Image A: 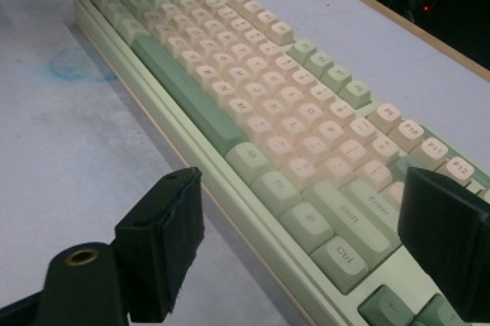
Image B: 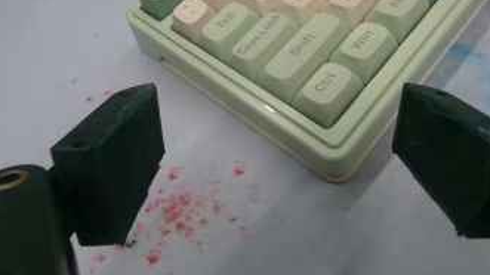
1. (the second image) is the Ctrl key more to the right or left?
right
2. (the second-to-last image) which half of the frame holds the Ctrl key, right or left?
right
